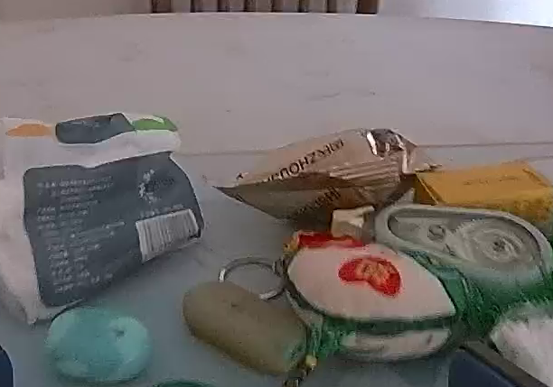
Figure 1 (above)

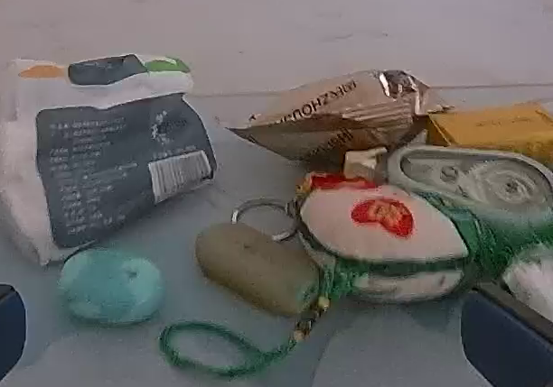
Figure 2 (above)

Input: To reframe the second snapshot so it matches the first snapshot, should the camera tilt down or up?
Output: Up.
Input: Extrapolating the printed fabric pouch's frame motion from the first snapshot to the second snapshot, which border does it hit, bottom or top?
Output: Top.
